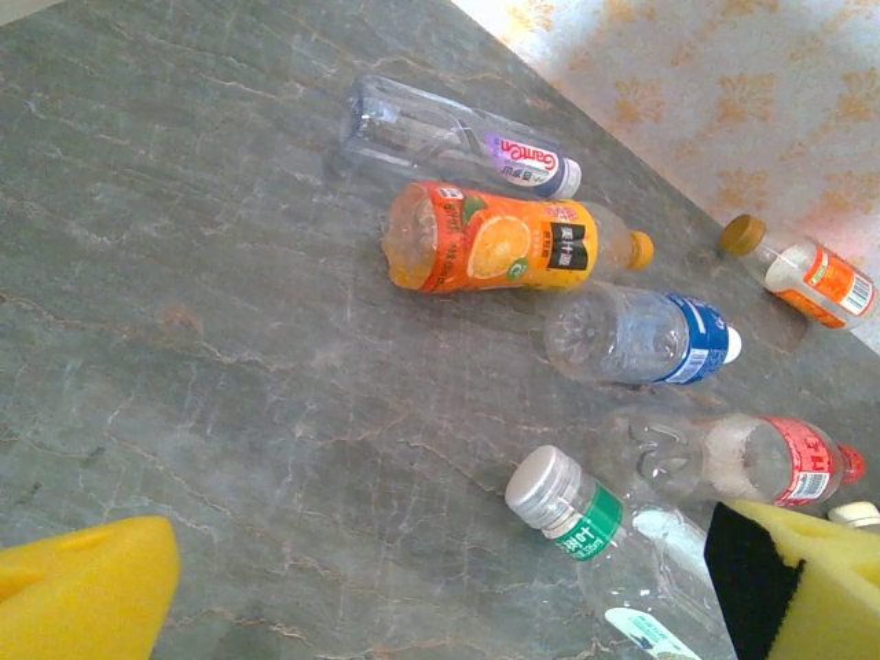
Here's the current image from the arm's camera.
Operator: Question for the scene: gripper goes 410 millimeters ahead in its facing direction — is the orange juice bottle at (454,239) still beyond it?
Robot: No
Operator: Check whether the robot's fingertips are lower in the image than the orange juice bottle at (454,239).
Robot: Yes
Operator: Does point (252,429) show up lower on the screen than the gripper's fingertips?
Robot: No
